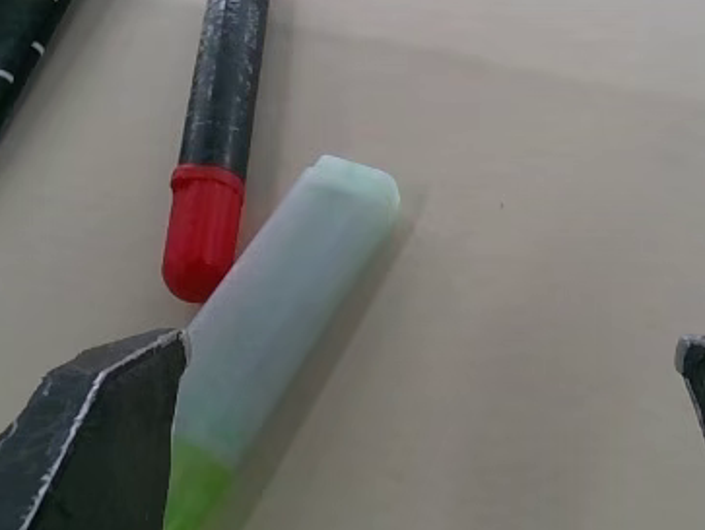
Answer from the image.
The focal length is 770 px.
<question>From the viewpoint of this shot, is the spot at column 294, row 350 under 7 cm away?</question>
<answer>No.</answer>
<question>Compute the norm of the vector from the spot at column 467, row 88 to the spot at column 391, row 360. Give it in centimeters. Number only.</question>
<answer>8.4</answer>
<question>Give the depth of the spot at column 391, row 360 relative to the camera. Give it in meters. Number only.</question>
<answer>0.177</answer>
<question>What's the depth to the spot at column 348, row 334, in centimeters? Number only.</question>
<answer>18.3</answer>
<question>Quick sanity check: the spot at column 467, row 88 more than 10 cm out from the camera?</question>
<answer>Yes.</answer>
